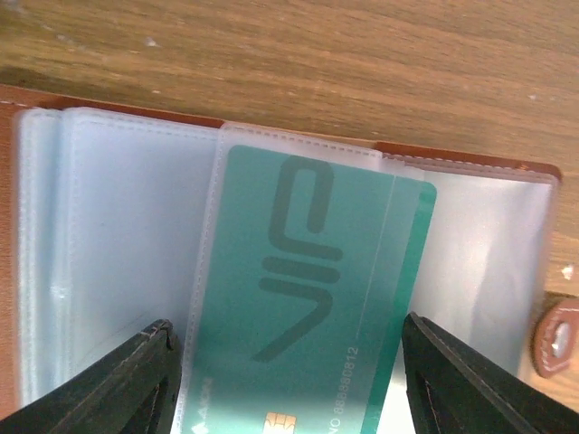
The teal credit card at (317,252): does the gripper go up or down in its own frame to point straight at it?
up
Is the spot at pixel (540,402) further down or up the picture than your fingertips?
down
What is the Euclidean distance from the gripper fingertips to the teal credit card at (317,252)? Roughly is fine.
roughly 26 mm
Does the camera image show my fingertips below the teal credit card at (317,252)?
yes
